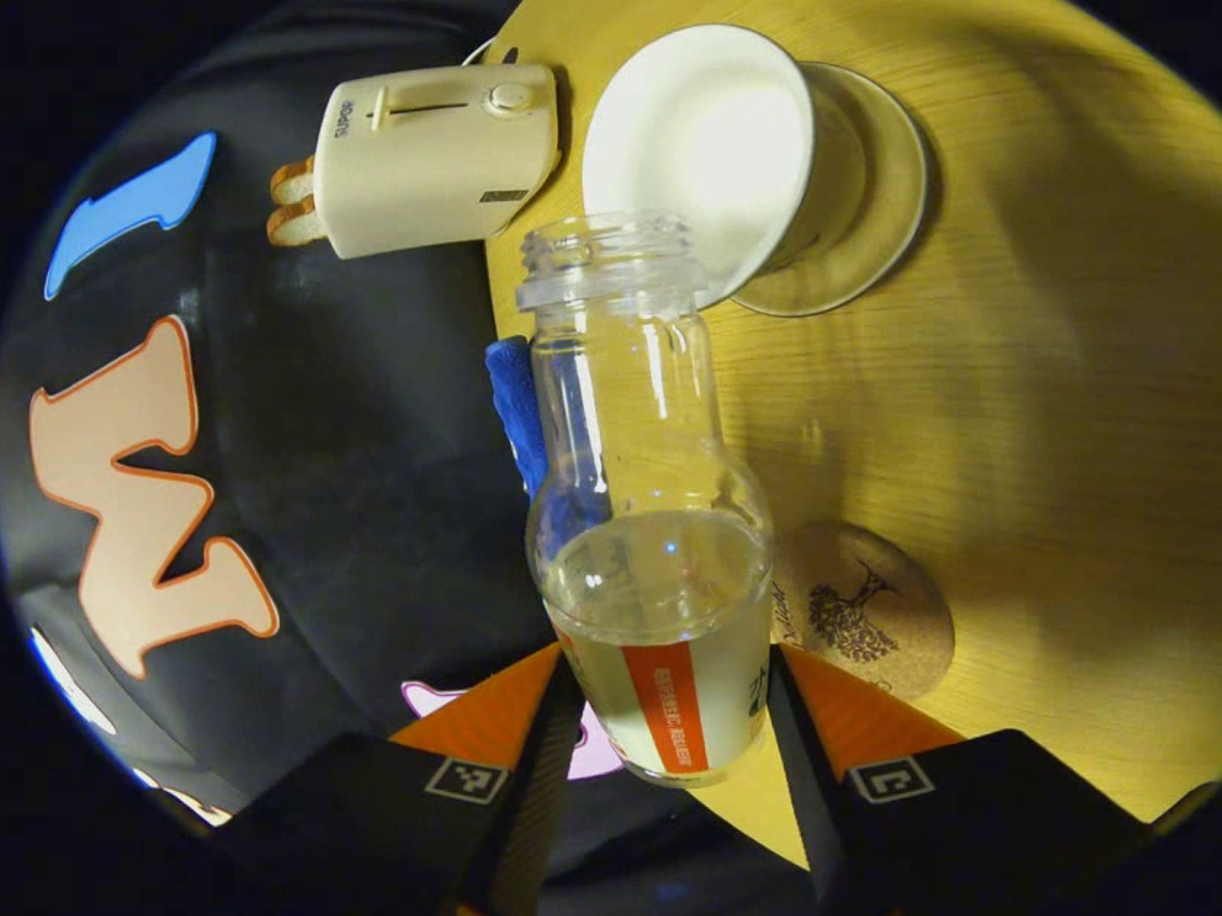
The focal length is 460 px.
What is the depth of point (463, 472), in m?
0.465
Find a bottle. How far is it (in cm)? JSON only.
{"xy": [648, 513], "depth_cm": 8.7}
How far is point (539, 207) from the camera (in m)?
0.289
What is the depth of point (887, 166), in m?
0.092
